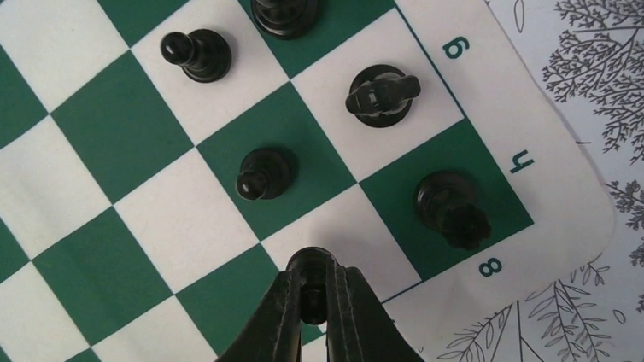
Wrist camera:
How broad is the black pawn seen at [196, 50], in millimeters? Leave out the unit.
15

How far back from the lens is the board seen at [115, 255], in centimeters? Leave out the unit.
12.6

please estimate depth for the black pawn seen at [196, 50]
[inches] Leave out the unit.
3.8

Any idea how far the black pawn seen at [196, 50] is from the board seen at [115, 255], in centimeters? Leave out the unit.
7.8

